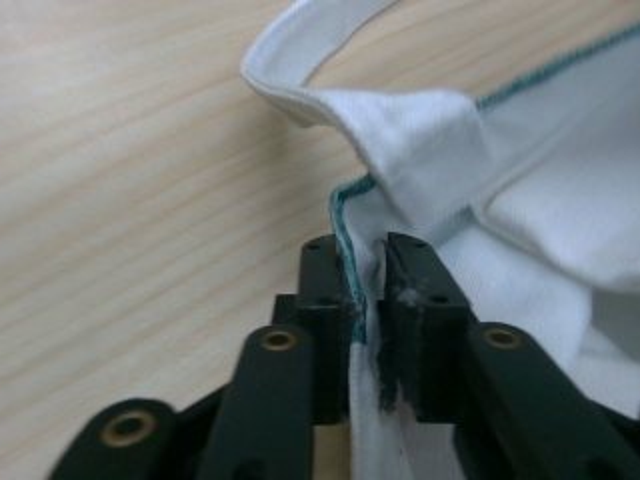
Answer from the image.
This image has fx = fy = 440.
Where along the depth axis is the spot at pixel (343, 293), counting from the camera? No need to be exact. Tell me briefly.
The spot at pixel (343, 293) sits about 8 cm away.

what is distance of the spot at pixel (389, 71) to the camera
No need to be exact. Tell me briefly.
18 cm from the camera.

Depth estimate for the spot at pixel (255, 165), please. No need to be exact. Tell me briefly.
Roughly 14 cm from the viewpoint.

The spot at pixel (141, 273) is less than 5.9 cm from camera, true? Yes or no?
no

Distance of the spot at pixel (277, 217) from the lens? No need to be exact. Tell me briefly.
About 14 cm from the camera.

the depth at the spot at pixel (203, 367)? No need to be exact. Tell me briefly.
It's 12 cm away.

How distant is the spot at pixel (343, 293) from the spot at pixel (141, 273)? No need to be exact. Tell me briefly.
Around 7 cm, point to point.

